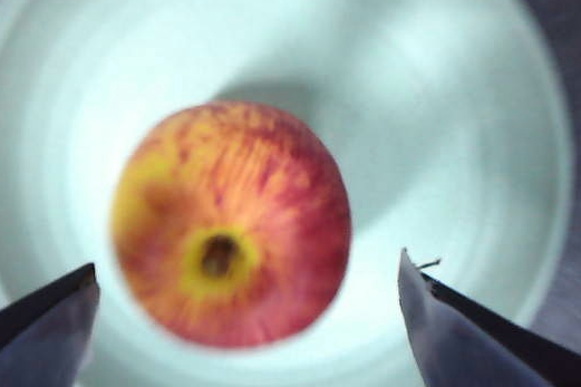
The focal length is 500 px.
How far are you from the plate @ (x=371, y=25)? Measure from the fingertips. Answer in cm. Reply in plain English. It's 9.4 cm.
Fingertips to the apple @ (x=230, y=218): how far? Answer in cm. Reply in plain English. I estimate 2.3 cm.
